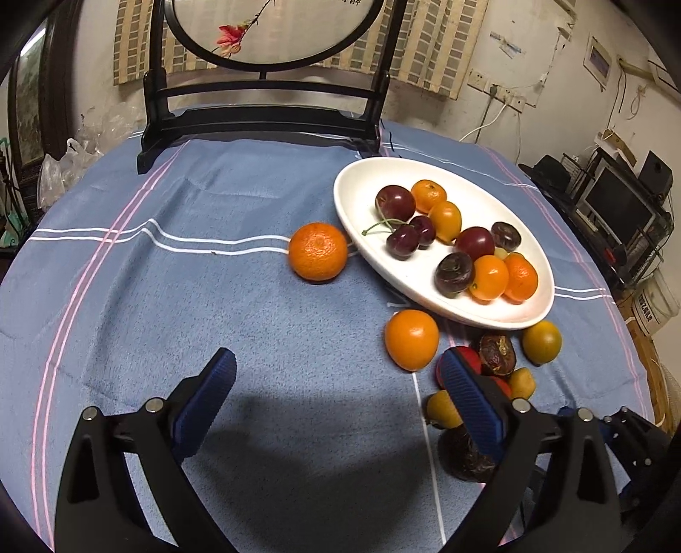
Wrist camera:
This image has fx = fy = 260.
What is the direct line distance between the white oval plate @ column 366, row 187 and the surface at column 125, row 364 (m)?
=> 0.279
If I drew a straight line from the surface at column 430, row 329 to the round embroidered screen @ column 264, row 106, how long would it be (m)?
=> 0.366
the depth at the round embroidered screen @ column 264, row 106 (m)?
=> 0.314
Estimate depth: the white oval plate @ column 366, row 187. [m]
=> 0.278
